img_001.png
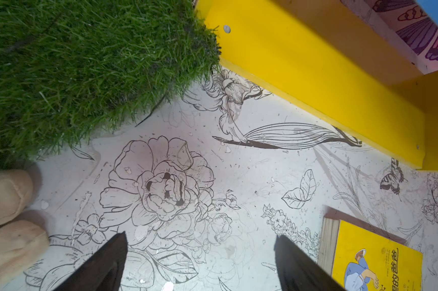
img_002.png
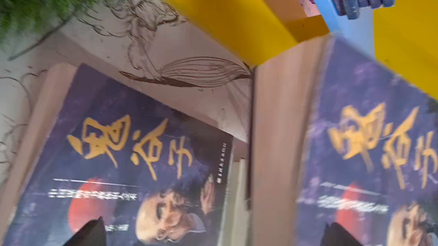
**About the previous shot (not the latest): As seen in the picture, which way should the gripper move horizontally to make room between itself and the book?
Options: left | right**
left

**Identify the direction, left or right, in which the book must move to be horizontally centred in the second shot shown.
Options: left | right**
right

